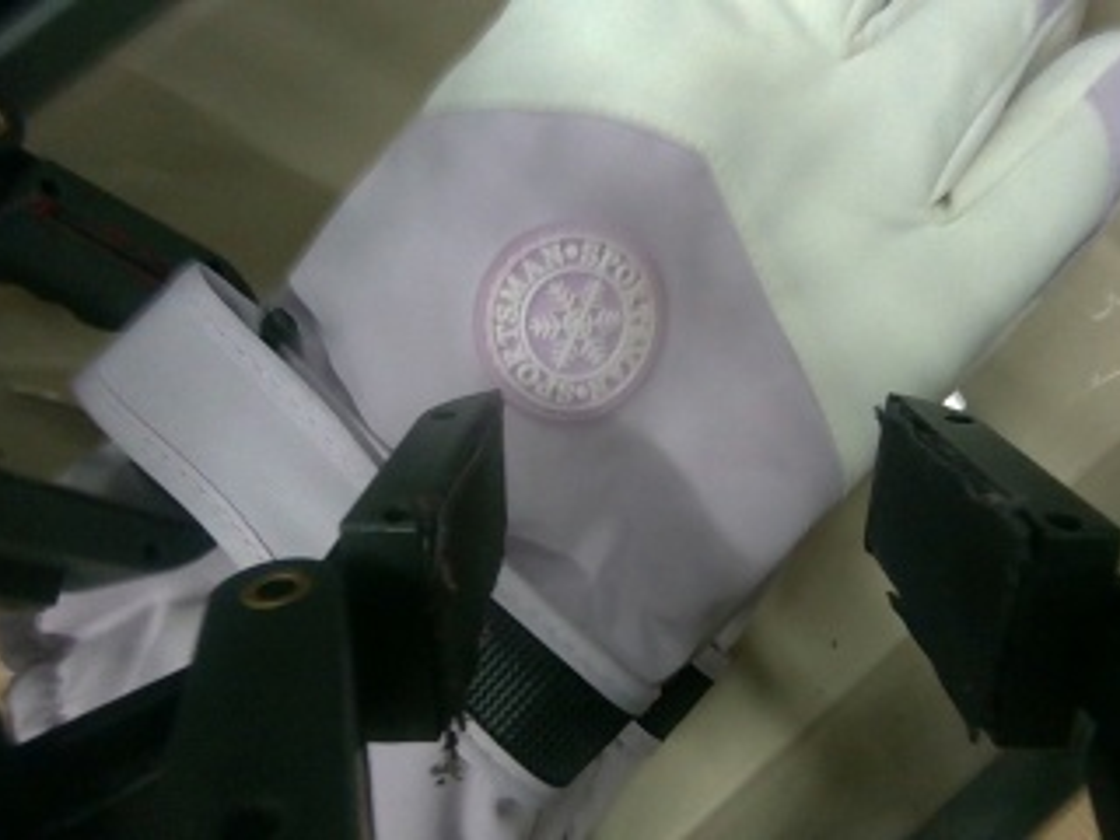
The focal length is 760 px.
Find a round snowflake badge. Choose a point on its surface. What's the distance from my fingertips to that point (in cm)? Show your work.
Where the fingertips would meet: pixel (674, 463), depth: about 11.2 cm
Round snowflake badge: pixel (572, 292), depth: about 11.7 cm
Forward = object depth - fingertip depth = 11.7 - 11.2 = 0.5 cm
Right of the fingertips: about -1.5 cm
Down from the fingertips: about -2.6 cm
Straight-line distance = sqrt(forward^2 + right^2 + down^2) = sqrt(0.5^2 + (-1.5)^2 + (-2.6)^2) = 3.0 cm
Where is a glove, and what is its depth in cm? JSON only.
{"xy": [715, 215], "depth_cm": 12.0}
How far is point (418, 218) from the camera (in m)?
0.12
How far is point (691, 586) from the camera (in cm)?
11.8
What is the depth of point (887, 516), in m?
0.09
